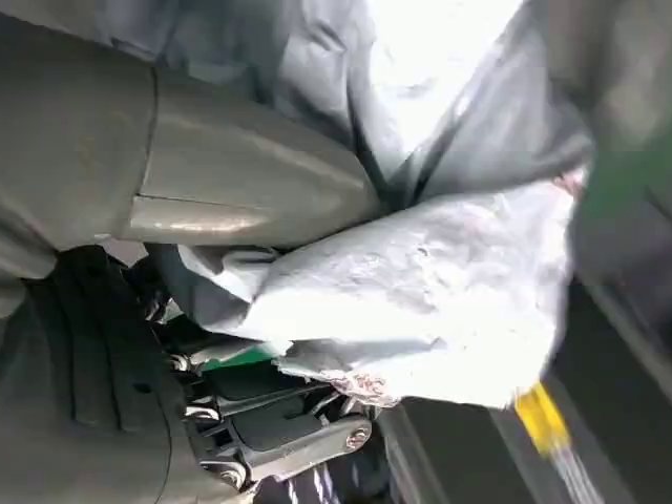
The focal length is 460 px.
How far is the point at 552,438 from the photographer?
296mm

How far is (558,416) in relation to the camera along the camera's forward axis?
0.980 feet

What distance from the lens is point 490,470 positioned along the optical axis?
303 millimetres

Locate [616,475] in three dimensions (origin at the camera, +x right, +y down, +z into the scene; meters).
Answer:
(0.175, 0.139, 0.276)

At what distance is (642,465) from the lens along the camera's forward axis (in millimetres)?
273

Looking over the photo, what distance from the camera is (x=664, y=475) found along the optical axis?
0.877 ft

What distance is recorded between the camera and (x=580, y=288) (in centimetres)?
32.0

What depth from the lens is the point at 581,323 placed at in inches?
12.26

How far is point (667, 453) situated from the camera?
10.65 inches

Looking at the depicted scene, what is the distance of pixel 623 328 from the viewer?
0.996 feet

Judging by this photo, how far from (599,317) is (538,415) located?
0.079 metres

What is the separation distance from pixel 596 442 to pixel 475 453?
0.254 ft

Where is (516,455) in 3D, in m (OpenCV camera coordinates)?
(0.121, 0.137, 0.300)

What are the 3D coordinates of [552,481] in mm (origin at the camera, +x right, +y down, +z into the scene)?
(140, 149, 288)
